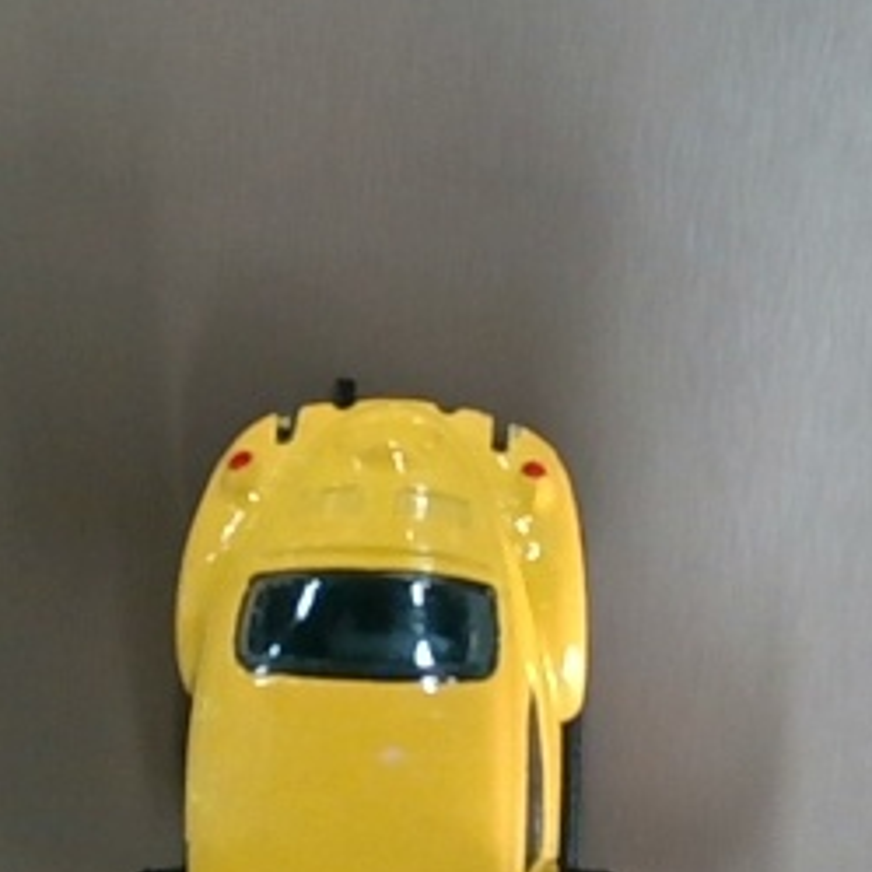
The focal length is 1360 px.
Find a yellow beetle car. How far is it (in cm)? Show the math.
Location: (379, 625)
Edge pixels: (185, 822), (560, 824)
Size in the image = √((560 − 185)² + (824 − 822)²) = 375 px
Physical size ≈ 3.6 cm
Depth = focal length × physical size ÷ size in the image = 1360 × 3.6 ÷ 375 = 13.1 cm
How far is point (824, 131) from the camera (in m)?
0.153
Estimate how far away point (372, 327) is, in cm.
15.9
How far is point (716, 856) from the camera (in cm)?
16.4
